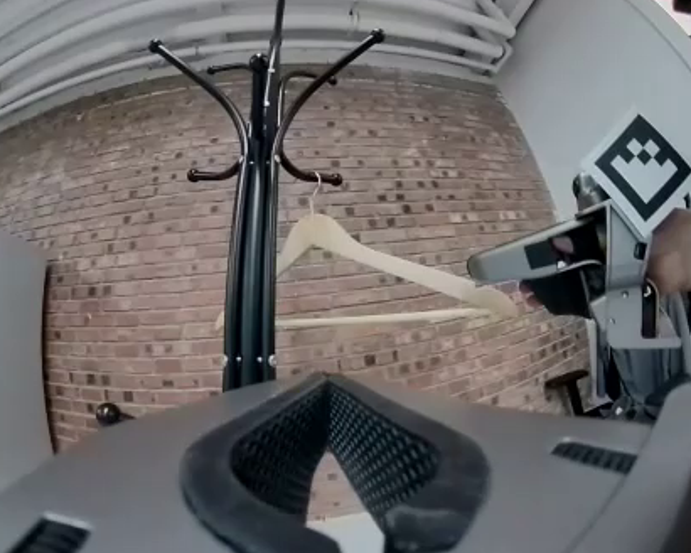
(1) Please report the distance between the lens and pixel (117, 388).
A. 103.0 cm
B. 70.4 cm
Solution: B
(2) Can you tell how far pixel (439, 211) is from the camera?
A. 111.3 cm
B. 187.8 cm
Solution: A
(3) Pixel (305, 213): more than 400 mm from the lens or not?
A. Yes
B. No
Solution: A
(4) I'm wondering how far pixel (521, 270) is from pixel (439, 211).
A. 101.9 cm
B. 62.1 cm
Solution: A
